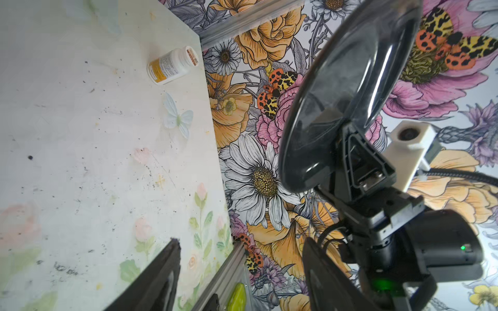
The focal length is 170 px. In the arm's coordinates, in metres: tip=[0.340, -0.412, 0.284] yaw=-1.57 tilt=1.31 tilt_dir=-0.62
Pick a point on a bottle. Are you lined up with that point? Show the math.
Bottle: pixel (172, 64)
Going straight down, the gripper lands at: (20, 246)
Gap right in the picture ≈ 0.075 m
Gap up in the picture ≈ 0.305 m
Picture right, in the arm's axes = (cos(yaw), sin(yaw)) = (cos(-1.57), sin(-1.57)) = (0.001, -1.000)
Picture up, in the arm's axes = (-sin(yaw), cos(yaw)) = (1.000, 0.001)
Move = gap right * picture right + gap up * picture up = 0.075 * (0.001, -1.000) + 0.305 * (1.000, 0.001) = (0.305, -0.075) m
Goal = tip + move = (0.340, -0.412) + (0.305, -0.075) = (0.645, -0.487) m
Distance to move = sqrt(0.305^2 + (-0.075)^2) = 0.314 m
Lined up (within 0.02 m)? 0.314 >= 0.02, so no
